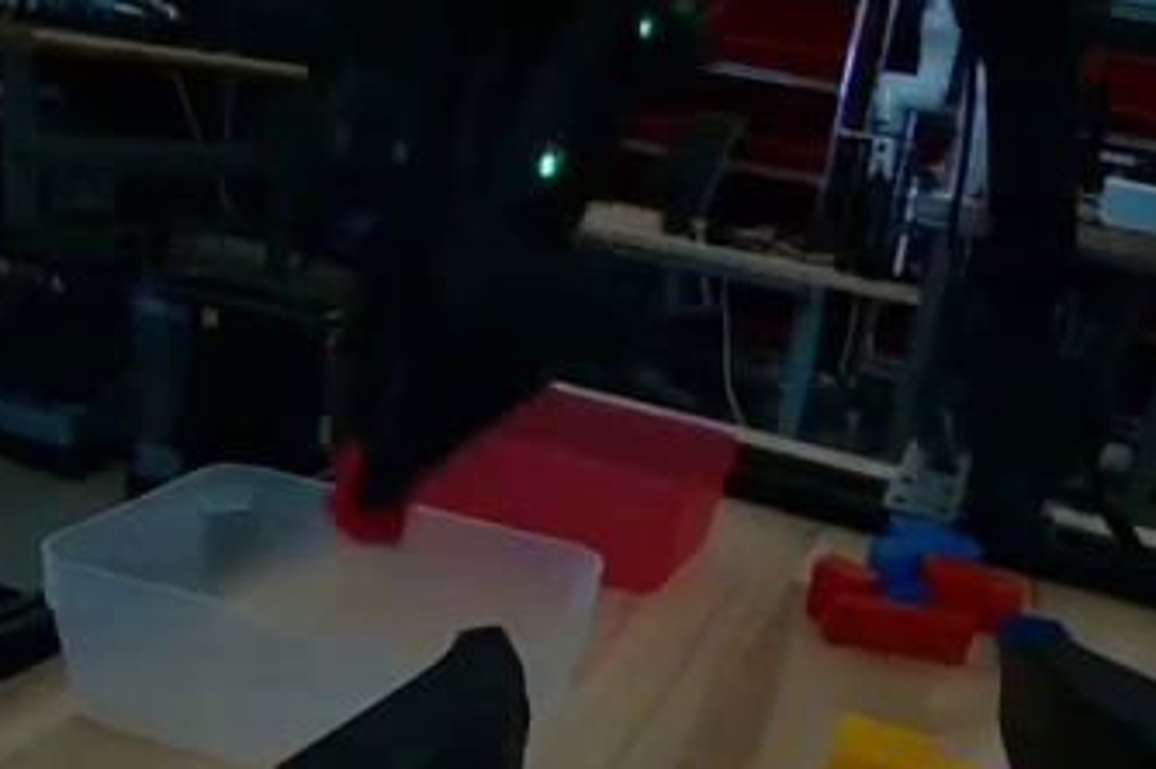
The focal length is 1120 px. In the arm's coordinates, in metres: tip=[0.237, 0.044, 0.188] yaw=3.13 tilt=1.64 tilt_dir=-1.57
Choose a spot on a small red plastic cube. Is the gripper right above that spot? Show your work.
Small red plastic cube: pixel (372, 524)
Where the gripper would land: below the image
Error right in the image ≈ -0.106 m
Error up in the image ≈ 0.287 m
Image right, in the arm's axes = (cos(yaw), sin(yaw)) = (cos(3.13), sin(3.13)) = (-1.000, 0.012)
Image up, in the arm's axes = (-sin(yaw), cos(yaw)) = (-0.012, -1.000)
Move = error right × image right + error up × image up = -0.106 × (-1.000, 0.012) + 0.287 × (-0.012, -1.000) = (0.103, -0.288) m
Target = tip + move = (0.237, 0.044) + (0.103, -0.288) = (0.340, -0.244) m
Length of the move = √(0.103² + (-0.288)²) = 0.306 m
Lined up (within 0.02 m)? 0.306 ≥ 0.02, so no
